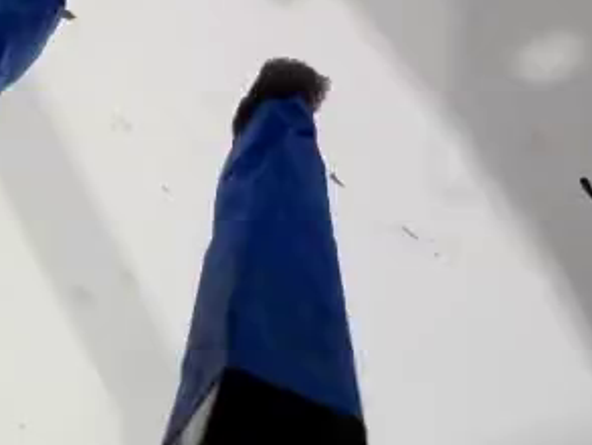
### The point at (110, 69) or the point at (142, 411), farther from camera?
the point at (142, 411)

### What is the direct line distance between the point at (110, 69) and the point at (502, 443)?
about 4.7in

### Depth to the point at (120, 215), please.
about 9.4in

### distance from camera to the point at (29, 193)?
about 9.7in

### Estimate depth: the point at (71, 276).
about 10.2in

